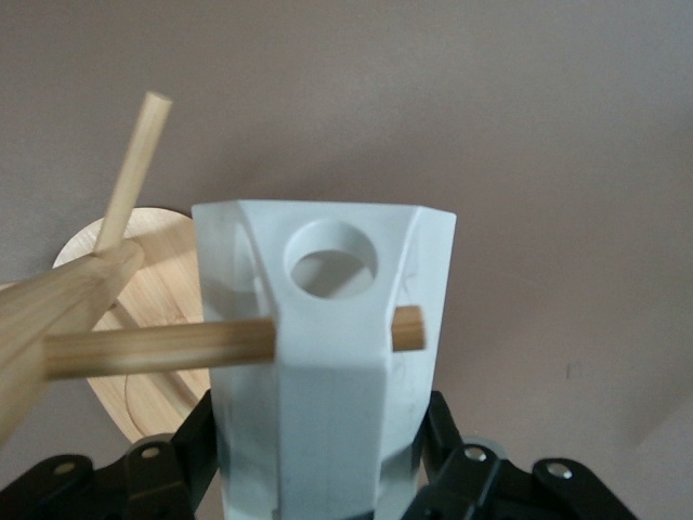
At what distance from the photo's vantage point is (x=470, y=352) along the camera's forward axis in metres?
0.453

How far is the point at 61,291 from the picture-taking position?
0.115 m

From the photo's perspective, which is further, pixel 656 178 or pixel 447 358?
pixel 656 178

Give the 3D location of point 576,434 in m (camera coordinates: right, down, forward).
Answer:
(0.289, 0.217, 0.530)

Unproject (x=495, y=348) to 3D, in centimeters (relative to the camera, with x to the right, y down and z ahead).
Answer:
(16.1, 9.3, 46.5)

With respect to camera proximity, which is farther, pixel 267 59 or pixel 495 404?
pixel 495 404

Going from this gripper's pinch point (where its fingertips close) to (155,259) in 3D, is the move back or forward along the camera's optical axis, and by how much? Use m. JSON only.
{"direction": "forward", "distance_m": 0.150}

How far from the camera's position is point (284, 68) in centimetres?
34.9

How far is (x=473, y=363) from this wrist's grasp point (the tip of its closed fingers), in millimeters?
329

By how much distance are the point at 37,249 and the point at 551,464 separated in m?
0.340

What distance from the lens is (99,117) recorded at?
30.3 centimetres

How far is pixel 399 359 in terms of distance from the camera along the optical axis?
139 mm

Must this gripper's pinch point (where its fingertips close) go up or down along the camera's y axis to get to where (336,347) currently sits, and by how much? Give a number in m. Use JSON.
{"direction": "up", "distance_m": 0.040}

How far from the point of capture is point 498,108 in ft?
1.422

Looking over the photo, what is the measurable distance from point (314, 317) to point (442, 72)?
36.7 cm

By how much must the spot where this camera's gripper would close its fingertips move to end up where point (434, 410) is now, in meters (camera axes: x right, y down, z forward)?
(0.038, -0.014, -0.026)

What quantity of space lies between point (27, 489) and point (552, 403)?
53.6 centimetres

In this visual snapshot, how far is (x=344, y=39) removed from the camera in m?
0.366

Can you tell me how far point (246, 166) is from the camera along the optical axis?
34.5 cm

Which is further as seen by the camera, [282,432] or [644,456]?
[644,456]

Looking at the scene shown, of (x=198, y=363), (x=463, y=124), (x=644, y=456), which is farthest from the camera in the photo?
(x=644, y=456)

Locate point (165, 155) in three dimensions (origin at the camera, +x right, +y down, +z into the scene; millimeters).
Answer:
(-142, -84, 322)

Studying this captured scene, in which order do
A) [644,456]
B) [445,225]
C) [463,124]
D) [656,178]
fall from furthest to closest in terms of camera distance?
1. [644,456]
2. [656,178]
3. [463,124]
4. [445,225]

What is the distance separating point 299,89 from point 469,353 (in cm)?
31.5

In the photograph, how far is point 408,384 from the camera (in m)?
0.144

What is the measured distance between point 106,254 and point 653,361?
2.185 feet

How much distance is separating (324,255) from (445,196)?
0.314m
